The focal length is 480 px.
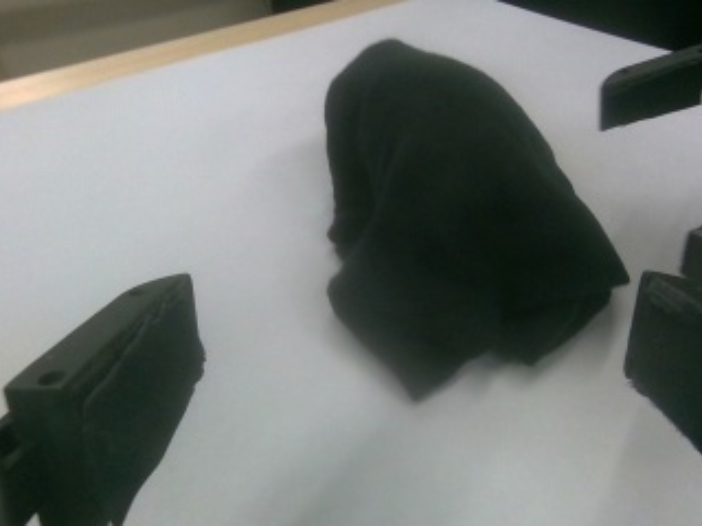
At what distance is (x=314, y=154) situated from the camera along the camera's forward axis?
0.291 m

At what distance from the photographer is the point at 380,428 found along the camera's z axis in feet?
0.536

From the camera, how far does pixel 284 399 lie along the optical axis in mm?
170

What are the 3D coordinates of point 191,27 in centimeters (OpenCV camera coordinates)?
(-51.5, -76.4, 154.1)

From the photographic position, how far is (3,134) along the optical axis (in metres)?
0.298

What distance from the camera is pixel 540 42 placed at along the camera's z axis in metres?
0.450

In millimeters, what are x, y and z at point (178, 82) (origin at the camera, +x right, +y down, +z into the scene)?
(-130, -137, 360)

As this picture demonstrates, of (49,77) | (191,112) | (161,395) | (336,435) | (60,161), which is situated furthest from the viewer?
(49,77)

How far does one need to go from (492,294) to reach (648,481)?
0.077 meters

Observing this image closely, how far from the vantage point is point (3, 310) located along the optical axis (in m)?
0.197

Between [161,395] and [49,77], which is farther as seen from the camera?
[49,77]

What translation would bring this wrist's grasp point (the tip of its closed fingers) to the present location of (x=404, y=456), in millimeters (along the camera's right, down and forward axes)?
(4, 58, 44)

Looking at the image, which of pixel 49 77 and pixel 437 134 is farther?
pixel 49 77

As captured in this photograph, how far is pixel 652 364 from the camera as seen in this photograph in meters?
0.077

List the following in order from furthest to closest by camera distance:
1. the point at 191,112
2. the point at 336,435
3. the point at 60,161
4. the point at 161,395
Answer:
the point at 191,112
the point at 60,161
the point at 336,435
the point at 161,395

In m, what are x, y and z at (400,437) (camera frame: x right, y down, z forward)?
(0.017, 0.059, 0.161)

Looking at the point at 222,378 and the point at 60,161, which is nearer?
the point at 222,378

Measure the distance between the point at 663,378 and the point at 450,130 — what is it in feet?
0.382

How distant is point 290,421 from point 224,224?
4.53 inches

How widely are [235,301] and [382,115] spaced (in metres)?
0.098

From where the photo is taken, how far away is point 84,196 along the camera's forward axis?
25.5cm

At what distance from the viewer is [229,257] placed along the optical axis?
0.223 m

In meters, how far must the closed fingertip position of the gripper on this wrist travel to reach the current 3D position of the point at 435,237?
0.063

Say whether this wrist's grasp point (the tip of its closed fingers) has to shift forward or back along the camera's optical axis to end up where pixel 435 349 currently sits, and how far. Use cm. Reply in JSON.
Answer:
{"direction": "forward", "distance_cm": 6.5}

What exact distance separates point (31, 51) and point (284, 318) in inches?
56.80

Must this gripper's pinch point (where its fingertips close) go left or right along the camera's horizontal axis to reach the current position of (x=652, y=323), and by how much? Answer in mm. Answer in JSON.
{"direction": "right", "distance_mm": 38}

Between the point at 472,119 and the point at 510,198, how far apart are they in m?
0.032
